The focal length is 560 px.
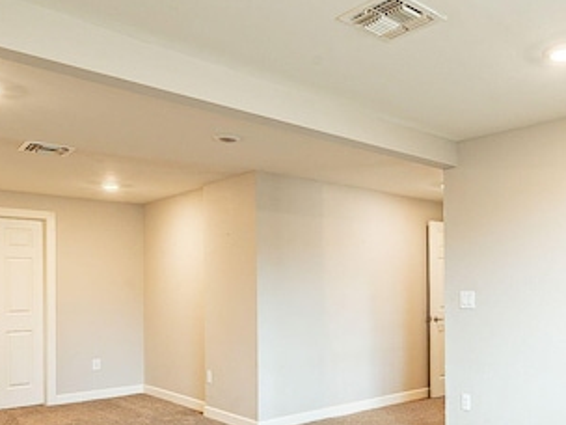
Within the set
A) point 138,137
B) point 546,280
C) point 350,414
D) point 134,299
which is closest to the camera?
point 546,280

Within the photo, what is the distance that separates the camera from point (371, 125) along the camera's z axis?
140 inches

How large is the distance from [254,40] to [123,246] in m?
5.05

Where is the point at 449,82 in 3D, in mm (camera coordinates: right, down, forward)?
(900, -685, 2975)

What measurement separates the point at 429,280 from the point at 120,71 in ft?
14.8

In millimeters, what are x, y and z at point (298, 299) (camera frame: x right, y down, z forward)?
(166, 823, 5229)

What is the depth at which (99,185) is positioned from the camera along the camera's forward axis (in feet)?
20.2

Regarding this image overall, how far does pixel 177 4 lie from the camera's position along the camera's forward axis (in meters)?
2.38

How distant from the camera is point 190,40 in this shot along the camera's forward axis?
8.79 ft

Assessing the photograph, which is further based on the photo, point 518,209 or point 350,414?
point 350,414

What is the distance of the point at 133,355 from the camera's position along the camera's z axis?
7097mm

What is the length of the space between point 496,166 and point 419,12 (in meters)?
1.84

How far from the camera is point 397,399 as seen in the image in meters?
5.76

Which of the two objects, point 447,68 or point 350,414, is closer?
point 447,68

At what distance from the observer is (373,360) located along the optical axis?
5.67m

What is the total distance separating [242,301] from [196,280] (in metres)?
1.30

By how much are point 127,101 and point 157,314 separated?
404 cm

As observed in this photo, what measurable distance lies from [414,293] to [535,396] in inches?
110

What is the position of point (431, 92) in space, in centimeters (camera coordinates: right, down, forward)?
(84, -66, 312)

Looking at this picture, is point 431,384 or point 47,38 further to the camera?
point 431,384

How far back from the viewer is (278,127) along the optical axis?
3.28 meters

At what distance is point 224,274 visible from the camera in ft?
17.9

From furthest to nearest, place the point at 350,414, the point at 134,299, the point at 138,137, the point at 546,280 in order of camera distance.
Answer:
1. the point at 134,299
2. the point at 350,414
3. the point at 138,137
4. the point at 546,280
